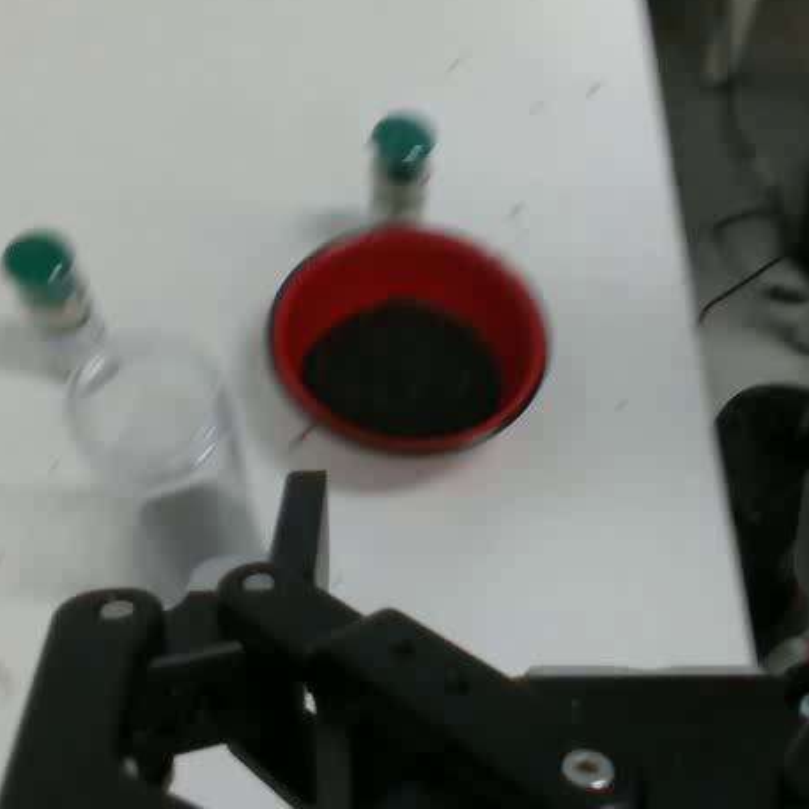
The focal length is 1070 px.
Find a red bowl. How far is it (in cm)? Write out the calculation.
Position in the image: (397, 261)
Endpoints: (269, 339), (546, 339)
Apparent size = 546 - 269 = 277 px
Physical size ≈ 15.0 cm
Depth = focal length × physical size / apparent size = 1070 × 15.0 / 277 = 57.9 cm
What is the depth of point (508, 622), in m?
0.561
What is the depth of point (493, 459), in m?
0.609
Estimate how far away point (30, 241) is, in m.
0.557
